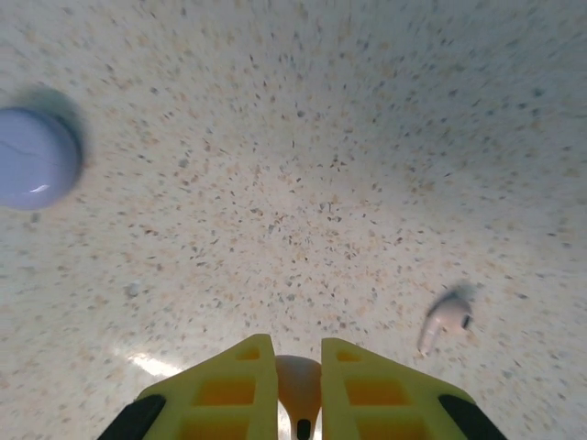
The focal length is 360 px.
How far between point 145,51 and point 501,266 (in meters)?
0.204

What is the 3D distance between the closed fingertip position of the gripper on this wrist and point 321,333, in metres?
0.089

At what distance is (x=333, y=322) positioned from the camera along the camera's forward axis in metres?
0.178

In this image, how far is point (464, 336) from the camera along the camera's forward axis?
0.174 meters

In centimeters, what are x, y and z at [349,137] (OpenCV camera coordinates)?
(2.6, -4.2, 17.3)

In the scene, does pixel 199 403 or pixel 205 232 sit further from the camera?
pixel 205 232

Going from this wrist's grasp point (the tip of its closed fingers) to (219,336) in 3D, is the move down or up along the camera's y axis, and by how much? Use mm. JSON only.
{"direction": "down", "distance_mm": 23}

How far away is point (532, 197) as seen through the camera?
168 mm

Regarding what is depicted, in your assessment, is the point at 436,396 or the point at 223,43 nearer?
the point at 436,396

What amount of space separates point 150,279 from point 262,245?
0.200 feet

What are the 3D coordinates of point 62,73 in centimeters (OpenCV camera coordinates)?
(-11.9, -7.7, 18.1)

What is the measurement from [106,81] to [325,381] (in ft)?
0.597

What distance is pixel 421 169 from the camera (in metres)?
0.171

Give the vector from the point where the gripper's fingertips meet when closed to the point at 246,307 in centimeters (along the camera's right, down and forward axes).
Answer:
(-2.6, 0.8, 8.8)

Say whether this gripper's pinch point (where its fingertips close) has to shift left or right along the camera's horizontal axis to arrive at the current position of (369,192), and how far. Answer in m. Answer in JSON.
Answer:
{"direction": "right", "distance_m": 0.034}

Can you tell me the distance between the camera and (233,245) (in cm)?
18.0

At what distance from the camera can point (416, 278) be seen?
6.85 inches

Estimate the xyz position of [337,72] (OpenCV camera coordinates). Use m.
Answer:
(0.020, -0.072, 0.171)

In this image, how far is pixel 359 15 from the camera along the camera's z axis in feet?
0.555

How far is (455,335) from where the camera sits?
174 mm

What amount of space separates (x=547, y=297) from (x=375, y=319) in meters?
0.082

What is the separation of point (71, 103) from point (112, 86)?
0.023 m

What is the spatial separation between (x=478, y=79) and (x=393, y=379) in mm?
153

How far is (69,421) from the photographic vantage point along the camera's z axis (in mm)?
192

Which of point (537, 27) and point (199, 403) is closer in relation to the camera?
point (199, 403)
